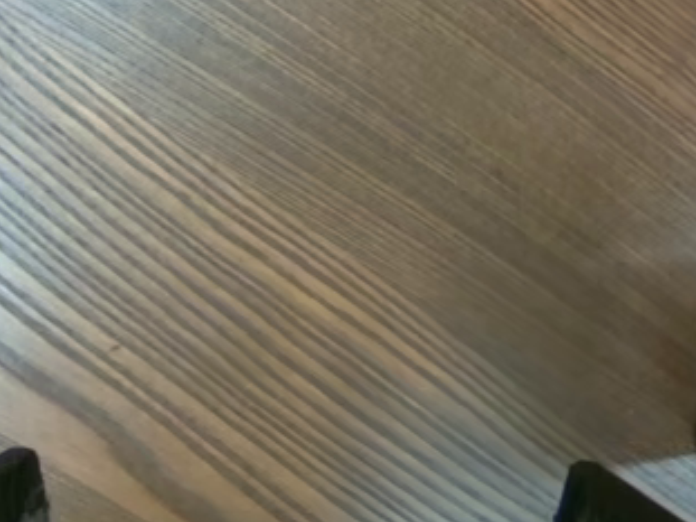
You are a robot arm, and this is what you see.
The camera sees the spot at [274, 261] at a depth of 0.299 m.
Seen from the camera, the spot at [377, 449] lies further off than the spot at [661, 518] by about 0.245 m.
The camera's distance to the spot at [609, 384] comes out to 0.325 m.
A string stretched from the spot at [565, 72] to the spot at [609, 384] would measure 0.136 m.
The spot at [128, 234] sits 0.291 m from the camera.
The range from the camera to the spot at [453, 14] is 0.282 m.
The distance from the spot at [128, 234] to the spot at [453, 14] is 0.155 m.
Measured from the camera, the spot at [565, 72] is 0.291 m away.
